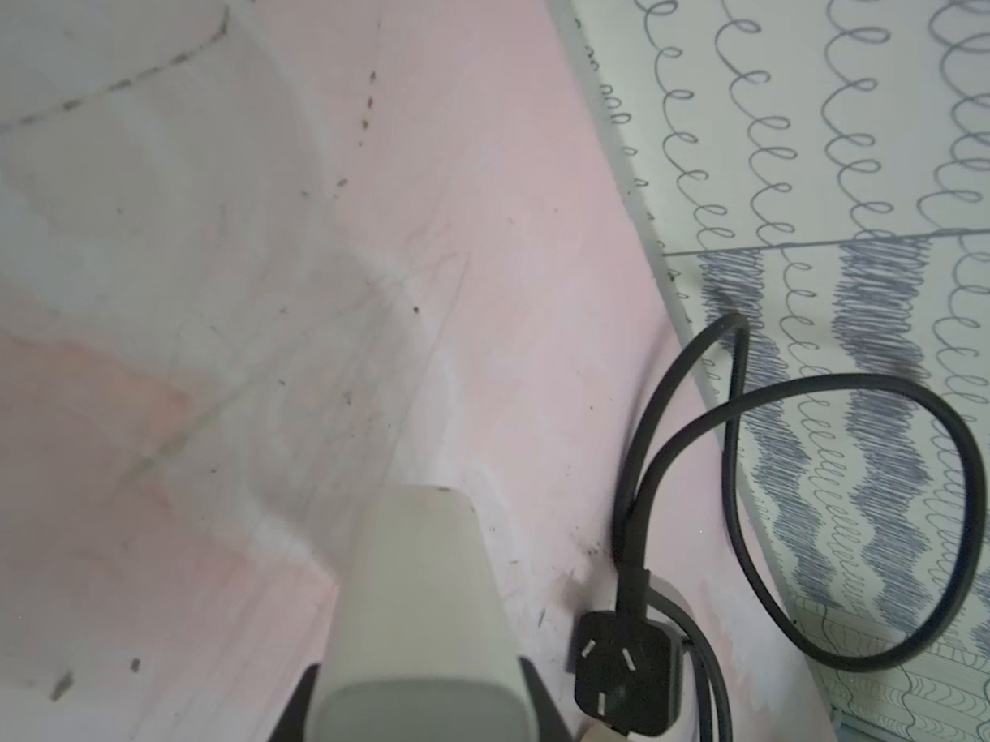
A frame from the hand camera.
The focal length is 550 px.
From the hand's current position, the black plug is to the right.
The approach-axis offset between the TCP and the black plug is 69 mm.
